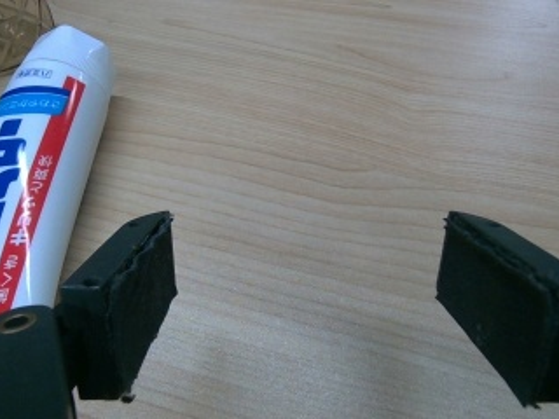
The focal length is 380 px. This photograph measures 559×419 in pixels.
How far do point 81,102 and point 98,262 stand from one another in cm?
11.5

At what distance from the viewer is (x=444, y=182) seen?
16.8 centimetres

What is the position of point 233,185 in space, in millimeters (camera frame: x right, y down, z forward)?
(-20, -10, 167)

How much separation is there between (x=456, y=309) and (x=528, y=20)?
24.6 centimetres

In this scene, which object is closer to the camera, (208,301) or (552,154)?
(208,301)

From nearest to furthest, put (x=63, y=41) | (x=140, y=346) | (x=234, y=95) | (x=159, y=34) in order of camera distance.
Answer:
1. (x=140, y=346)
2. (x=63, y=41)
3. (x=234, y=95)
4. (x=159, y=34)

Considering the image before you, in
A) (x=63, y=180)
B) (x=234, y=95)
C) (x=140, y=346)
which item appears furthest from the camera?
(x=234, y=95)

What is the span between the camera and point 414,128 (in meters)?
0.188

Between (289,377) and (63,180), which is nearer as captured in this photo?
(289,377)

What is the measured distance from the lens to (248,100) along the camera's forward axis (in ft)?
0.658

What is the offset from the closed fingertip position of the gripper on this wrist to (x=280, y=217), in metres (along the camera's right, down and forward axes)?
(-0.007, -0.005, 0.045)

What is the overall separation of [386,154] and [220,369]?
118 mm

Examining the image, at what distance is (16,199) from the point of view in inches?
5.15

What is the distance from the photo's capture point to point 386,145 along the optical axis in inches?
7.13

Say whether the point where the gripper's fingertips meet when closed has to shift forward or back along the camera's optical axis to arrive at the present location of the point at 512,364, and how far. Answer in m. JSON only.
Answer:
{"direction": "back", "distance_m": 0.039}

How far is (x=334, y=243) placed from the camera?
0.150m

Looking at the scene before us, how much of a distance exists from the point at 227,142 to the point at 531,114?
0.155 meters

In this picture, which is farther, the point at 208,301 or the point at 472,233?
the point at 208,301

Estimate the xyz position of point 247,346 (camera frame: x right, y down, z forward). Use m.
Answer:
(-0.011, 0.046, 0.127)

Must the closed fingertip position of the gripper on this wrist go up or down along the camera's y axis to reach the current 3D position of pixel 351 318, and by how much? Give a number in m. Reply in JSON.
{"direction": "down", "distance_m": 0.030}

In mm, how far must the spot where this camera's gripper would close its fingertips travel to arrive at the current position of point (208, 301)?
47

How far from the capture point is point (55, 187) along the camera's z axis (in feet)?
0.452

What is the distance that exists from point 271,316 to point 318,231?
0.040m

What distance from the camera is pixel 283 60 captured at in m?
0.222

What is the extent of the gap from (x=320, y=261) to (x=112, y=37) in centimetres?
19.9

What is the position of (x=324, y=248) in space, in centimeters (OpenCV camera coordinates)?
(1.7, 1.5, 14.9)

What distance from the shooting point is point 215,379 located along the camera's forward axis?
0.396 ft
